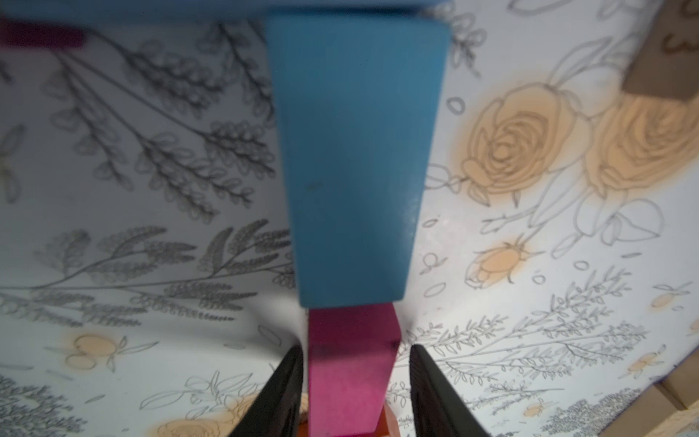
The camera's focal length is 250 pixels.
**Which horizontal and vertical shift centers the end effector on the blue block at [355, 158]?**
right 0 millimeters, up 77 millimeters

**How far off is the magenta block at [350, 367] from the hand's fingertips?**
approx. 20 millimeters

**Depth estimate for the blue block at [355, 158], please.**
approx. 45 millimeters

